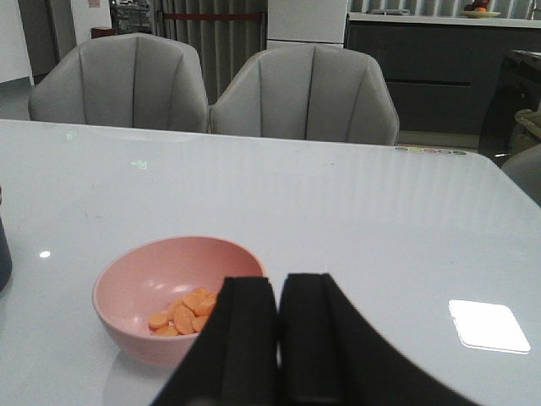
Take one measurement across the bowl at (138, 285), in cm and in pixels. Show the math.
True size ≈ 13.2 cm
Edge pixels: (115, 343), (216, 237)
Apparent size = √((216 - 115)² + (343 - 237)²) = 146 px
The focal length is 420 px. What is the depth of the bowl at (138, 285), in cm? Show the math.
Depth = focal length × true size / apparent size = 420 × 13.2 / 146 = 38.0 cm
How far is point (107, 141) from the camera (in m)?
0.84
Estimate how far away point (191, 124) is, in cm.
110.5
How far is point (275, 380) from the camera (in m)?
0.08
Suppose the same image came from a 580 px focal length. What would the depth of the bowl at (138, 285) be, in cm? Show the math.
Depth = focal length × true size / apparent size = 580 × 13.2 / 146 = 52.4 cm
